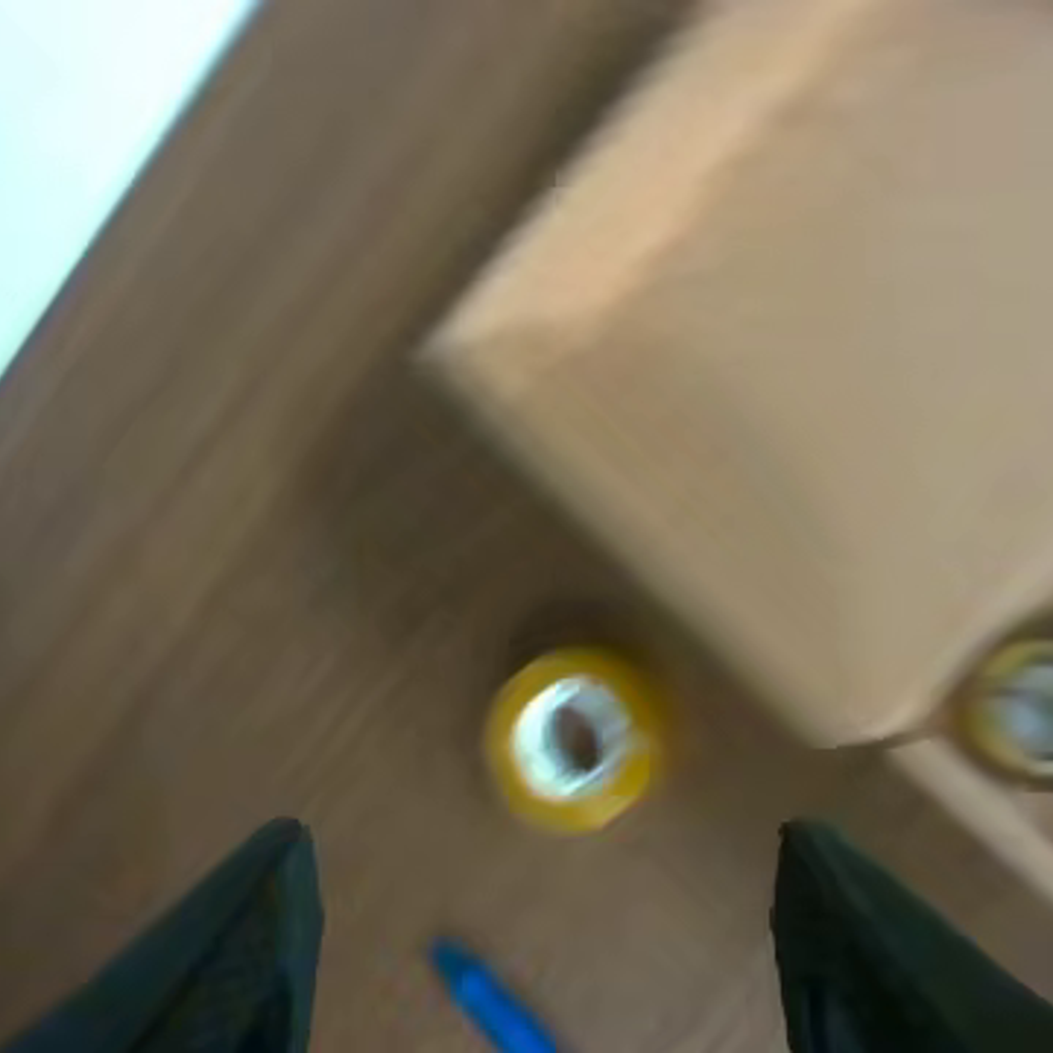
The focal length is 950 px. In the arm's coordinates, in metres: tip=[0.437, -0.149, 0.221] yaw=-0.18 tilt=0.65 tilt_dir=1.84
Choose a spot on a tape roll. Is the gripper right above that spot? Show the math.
Tape roll: at (571, 729)
Spot straight below the gripper: (773, 715)
Gap right in the image ≈ -0.064 m
Gap up in the image ≈ -0.006 m
Image right, in the arm's axes = (cos(yaw), sin(yaw)) = (cos(-0.18), sin(-0.18)) = (0.984, -0.179)
Image up, in the arm's axes = (-sin(yaw), cos(yaw)) = (0.179, 0.984)
Move = gap right · image right + gap up · image up = -0.064 · (0.984, -0.179) + (-0.006) · (0.179, 0.984) = (-0.064, 0.006) m
Target = tip + move = (0.437, -0.149) + (-0.064, 0.006) = (0.373, -0.143) m
Length of the move = √((-0.064)² + 0.006²) = 0.064 m
Lined up (within 0.02 m)? 0.064 ≥ 0.02, so no
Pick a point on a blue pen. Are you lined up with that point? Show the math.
Blue pen: at (481, 995)
Spot straight below the gripper: (773, 715)
Gap right in the image ≈ -0.100 m
Gap up in the image ≈ -0.098 m
Image right, in the arm's axes = (cos(yaw), sin(yaw)) = (cos(-0.18), sin(-0.18)) = (0.984, -0.179)
Image up, in the arm's axes = (-sin(yaw), cos(yaw)) = (0.179, 0.984)
Move = gap right · image right + gap up · image up = -0.100 · (0.984, -0.179) + (-0.098) · (0.179, 0.984) = (-0.116, -0.079) m
Target = tip + move = (0.437, -0.149) + (-0.116, -0.079) = (0.321, -0.228) m
Length of the move = √((-0.116)² + (-0.079)²) = 0.140 m
Lined up (within 0.02 m)? 0.140 ≥ 0.02, so no
